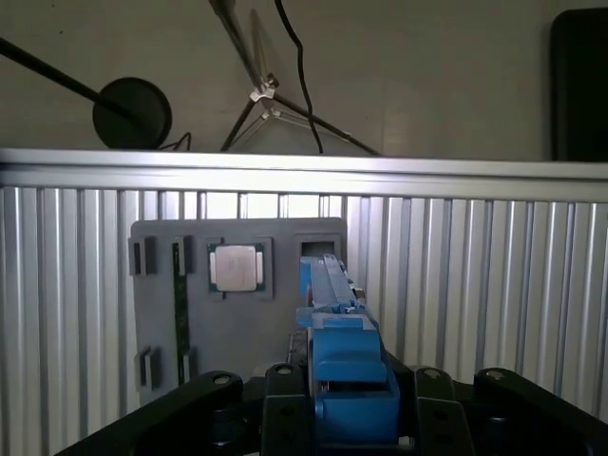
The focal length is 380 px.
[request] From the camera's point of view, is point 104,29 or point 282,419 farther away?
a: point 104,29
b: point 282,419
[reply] a
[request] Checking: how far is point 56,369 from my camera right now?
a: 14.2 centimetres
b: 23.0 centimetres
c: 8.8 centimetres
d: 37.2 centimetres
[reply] d
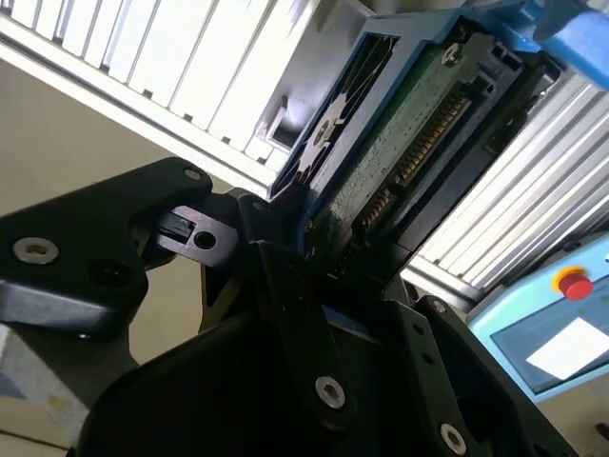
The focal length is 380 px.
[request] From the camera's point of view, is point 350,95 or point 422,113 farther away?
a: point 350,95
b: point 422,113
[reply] a
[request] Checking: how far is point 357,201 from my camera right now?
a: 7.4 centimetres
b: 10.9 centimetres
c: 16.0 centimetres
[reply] b
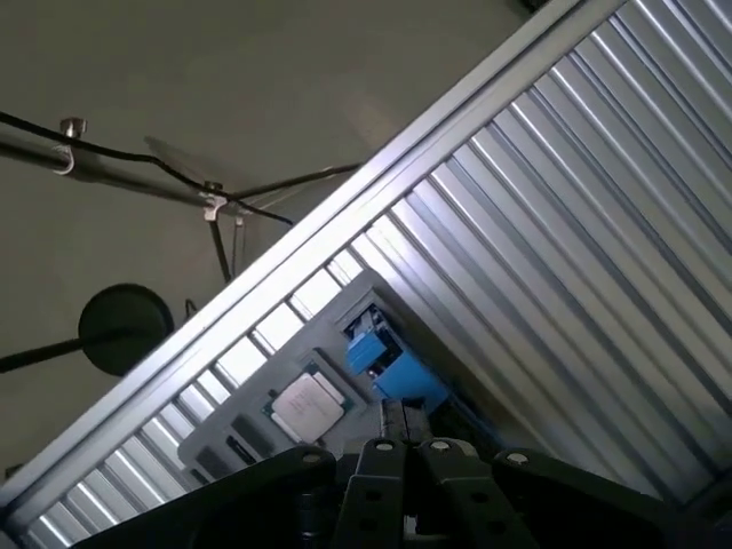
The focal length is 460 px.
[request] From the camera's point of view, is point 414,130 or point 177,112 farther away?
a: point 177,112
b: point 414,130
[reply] a
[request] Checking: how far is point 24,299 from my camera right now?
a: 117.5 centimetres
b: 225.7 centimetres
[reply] a
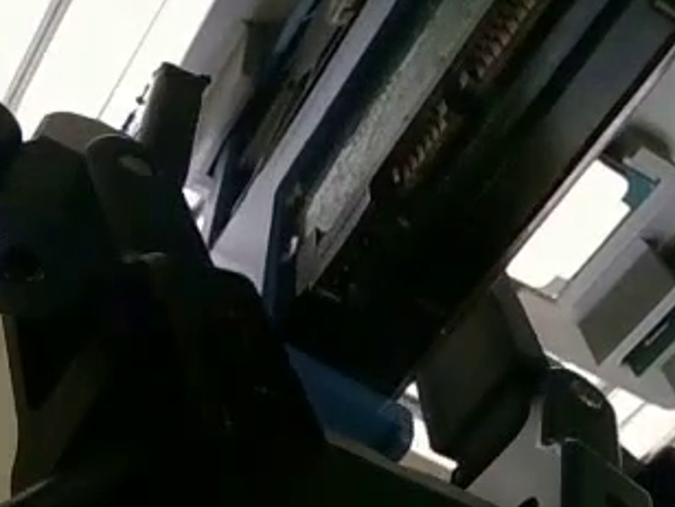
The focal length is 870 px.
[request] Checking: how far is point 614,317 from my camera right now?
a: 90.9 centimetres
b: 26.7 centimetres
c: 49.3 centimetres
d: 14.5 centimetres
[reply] b
